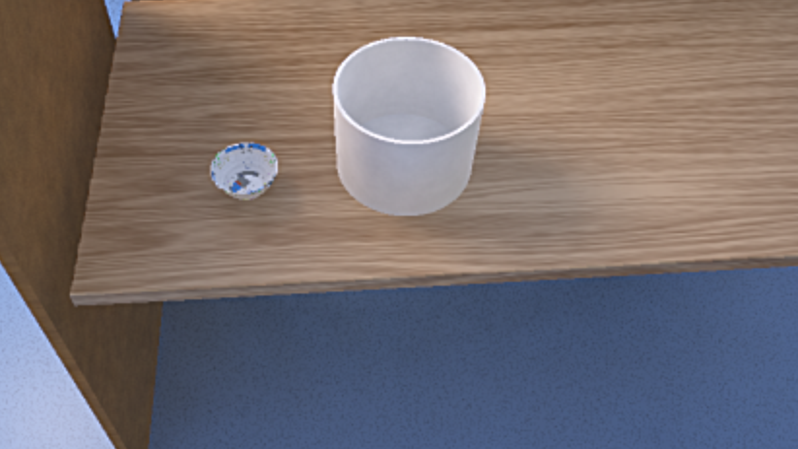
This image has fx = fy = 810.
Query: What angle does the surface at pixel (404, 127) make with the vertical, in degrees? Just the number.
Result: 90
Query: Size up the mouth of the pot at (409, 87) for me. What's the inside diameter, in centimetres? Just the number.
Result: 19.9
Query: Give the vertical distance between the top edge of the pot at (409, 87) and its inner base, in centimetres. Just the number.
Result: 15.2
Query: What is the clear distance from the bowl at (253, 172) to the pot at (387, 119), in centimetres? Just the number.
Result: 8.8
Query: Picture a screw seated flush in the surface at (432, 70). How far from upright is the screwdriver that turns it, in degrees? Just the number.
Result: 89
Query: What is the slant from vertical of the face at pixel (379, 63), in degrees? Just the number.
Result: 1
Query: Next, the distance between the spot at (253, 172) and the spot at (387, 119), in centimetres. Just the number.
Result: 23.2
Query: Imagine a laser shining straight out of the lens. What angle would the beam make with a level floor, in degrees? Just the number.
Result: 53
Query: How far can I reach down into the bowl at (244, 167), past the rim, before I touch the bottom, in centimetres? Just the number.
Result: 4.4
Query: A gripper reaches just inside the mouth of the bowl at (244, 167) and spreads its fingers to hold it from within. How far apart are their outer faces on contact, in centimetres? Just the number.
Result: 9.4
